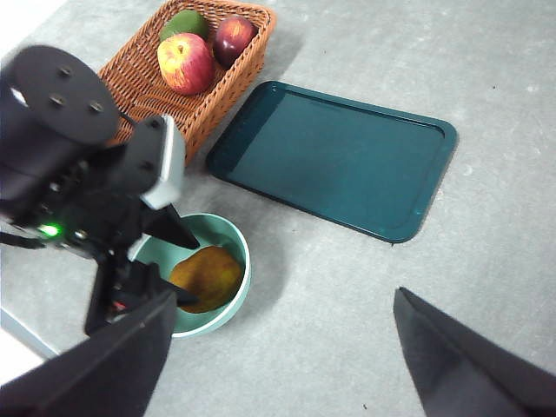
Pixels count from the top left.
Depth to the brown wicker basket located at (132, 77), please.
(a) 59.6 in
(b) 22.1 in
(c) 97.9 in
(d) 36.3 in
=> b
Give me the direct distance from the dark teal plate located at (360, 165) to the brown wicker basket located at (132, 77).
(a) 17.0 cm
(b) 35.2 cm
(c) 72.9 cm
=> b
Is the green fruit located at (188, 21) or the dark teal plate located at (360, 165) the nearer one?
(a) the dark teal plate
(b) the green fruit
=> a
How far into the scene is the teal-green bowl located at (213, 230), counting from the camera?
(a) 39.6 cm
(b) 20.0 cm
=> a
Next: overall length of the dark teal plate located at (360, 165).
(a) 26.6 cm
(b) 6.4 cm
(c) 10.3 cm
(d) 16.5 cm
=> a
